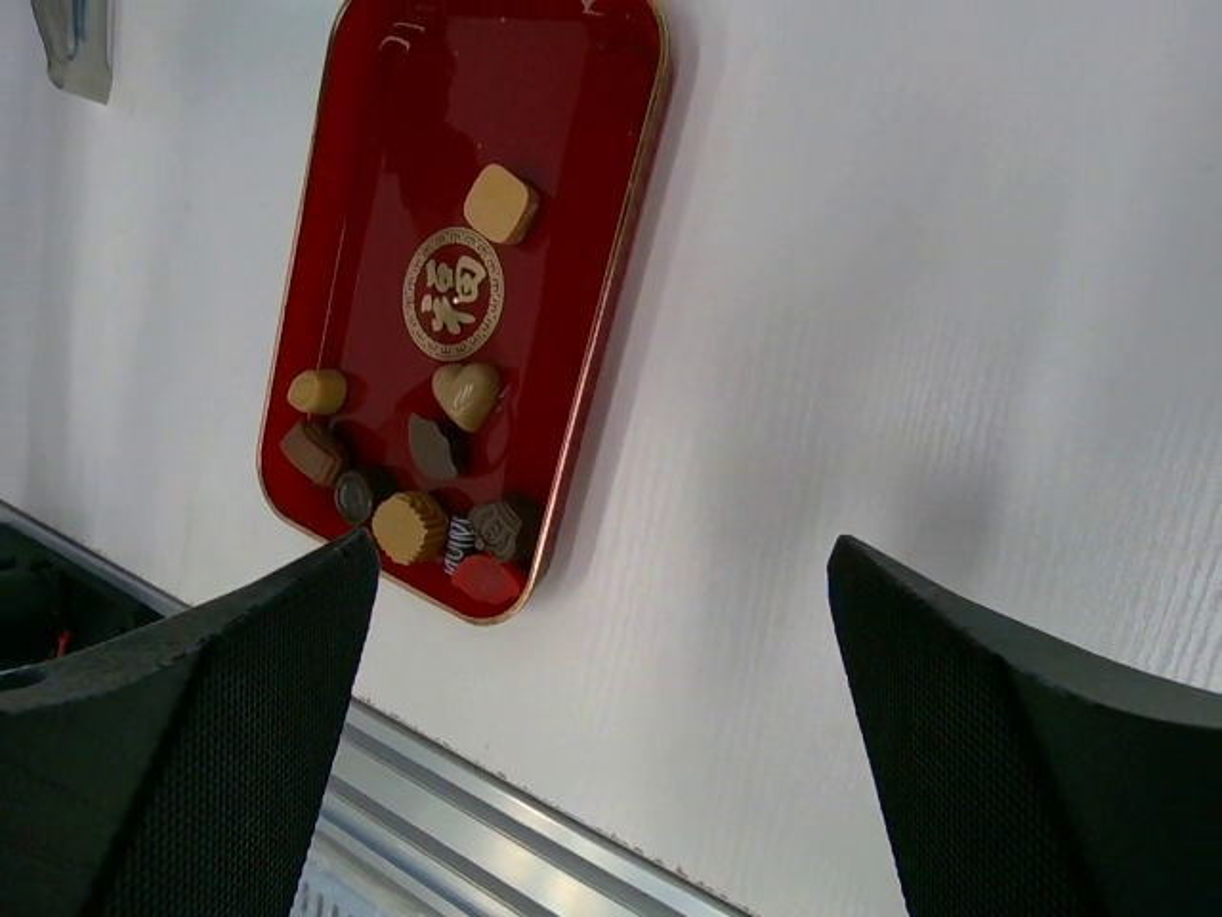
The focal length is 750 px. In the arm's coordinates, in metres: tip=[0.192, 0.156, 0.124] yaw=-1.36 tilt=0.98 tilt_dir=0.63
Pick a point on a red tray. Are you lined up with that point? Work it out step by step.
Red tray: pixel (548, 90)
Where the gripper would land if lowered straight down: (783, 508)
Offset right in the image ≈ -0.090 m
Offset up in the image ≈ 0.155 m
Image right, in the arm's axes = (cos(yaw), sin(yaw)) = (cos(-1.36), sin(-1.36)) = (0.209, -0.978)
Image up, in the arm's axes = (-sin(yaw), cos(yaw)) = (0.978, 0.209)
Move = offset right × image right + offset up × image up = -0.090 × (0.209, -0.978) + 0.155 × (0.978, 0.209) = (0.133, 0.120) m
Goal = tip + move = (0.192, 0.156) + (0.133, 0.120) = (0.325, 0.276) m
Length of the move = √(0.133² + 0.120²) = 0.179 m
Lined up (within 0.02 m)? 0.179 ≥ 0.02, so no
